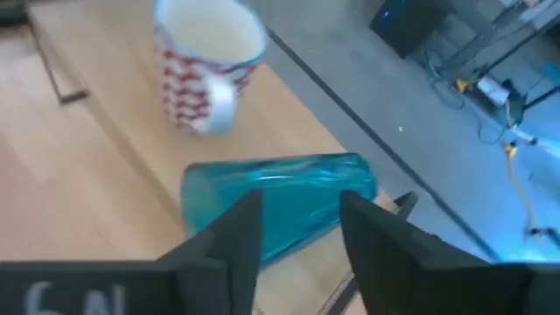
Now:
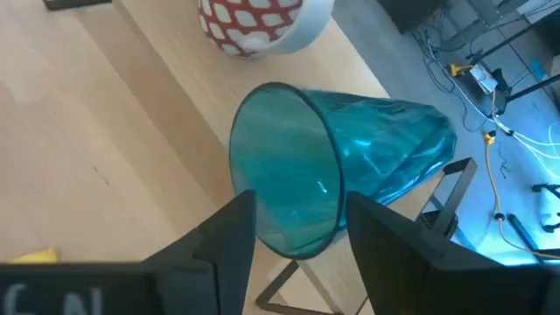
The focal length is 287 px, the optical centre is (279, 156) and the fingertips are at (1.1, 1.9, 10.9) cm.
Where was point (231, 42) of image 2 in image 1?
[184, 125]
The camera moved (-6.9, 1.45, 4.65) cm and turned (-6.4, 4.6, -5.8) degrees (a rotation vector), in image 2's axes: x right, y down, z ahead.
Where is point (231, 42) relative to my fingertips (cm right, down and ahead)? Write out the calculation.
In image 1: (184, 125)
Lens distortion: small
With the camera's turn undone = (184, 125) rotated by (6.4, -4.6, 5.8) degrees = (161, 79)
Shift in x = 161 − 231 = -70 px
Pixels from centre = 161 − 279 = -118 px
Depth = (focal length × move right − pixels from centre × move ahead) ÷ shift = (287 × (-6.9) − (-118) × 4.65) ÷ (-70) = (-1980.3 − (-548.7)) ÷ (-70) = -1431.6 ÷ (-70) = 20.5 cm
Right of the camera = (x − centre x) × depth ÷ focal length = (231 − 279) × 20.5 ÷ 287 = -3.4 cm
Down from the camera = (y − centre y) × depth ÷ focal length = (42 − 156) × 20.5 ÷ 287 = -8.1 cm
From the fingertips = (right, down, depth) − fingertips = (-3.4, -8.1, 20.5) − (1.1, 1.9, 10.9) = (-4.5, -10.0, 9.6) cm
Is that point where the fingertips would close? no
